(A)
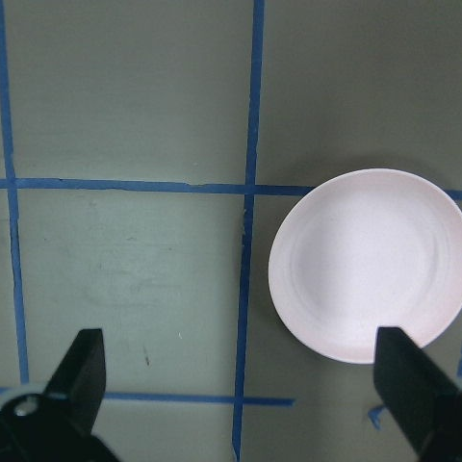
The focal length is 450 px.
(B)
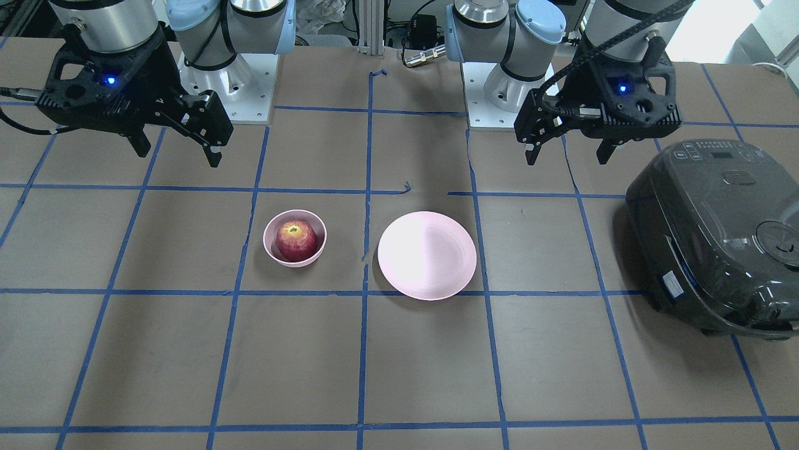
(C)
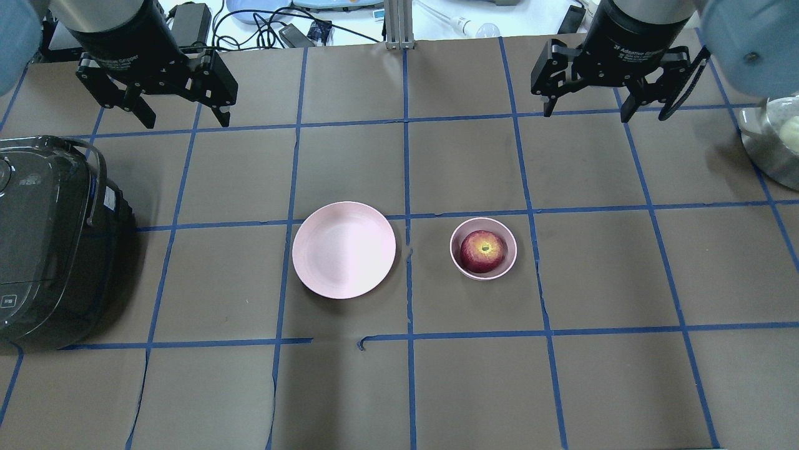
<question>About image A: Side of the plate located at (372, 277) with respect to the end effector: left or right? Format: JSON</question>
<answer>{"result": "right"}</answer>
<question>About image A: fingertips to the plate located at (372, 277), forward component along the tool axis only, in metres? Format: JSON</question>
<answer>{"result_m": 0.294}</answer>
